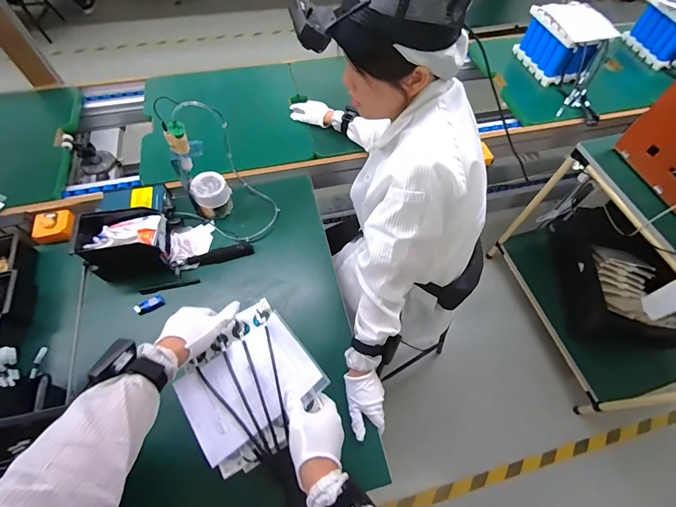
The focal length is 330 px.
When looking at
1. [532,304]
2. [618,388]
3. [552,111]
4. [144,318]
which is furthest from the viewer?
[532,304]

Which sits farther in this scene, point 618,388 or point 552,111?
point 618,388

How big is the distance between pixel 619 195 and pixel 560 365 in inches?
34.00

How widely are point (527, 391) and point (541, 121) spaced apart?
1.179m

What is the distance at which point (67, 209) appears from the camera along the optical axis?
3.093 ft

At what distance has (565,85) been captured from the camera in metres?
1.166

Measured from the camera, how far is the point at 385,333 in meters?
0.662

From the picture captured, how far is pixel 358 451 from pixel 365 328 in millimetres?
237

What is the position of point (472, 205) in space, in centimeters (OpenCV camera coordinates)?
(24.9, -8.9, 61.1)

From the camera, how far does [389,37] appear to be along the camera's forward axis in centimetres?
49.1

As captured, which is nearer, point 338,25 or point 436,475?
point 338,25

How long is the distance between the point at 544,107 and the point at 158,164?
1287 millimetres

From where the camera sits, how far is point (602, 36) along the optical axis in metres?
1.057

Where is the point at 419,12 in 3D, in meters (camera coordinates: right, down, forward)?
(0.111, -0.329, 0.451)

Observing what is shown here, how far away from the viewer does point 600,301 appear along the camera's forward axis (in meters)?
1.335

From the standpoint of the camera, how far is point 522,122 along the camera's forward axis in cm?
114.3

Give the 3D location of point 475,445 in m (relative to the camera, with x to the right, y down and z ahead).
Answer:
(0.644, 0.896, 1.545)

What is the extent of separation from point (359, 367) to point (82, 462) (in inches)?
17.68

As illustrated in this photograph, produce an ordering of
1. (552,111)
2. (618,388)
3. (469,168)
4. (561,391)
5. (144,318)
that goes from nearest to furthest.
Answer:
(469,168)
(144,318)
(552,111)
(618,388)
(561,391)

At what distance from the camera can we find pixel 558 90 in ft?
3.730

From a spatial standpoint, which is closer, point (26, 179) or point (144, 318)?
point (144, 318)

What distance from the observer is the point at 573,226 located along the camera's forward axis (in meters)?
1.529

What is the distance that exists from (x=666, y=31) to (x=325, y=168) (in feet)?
4.451
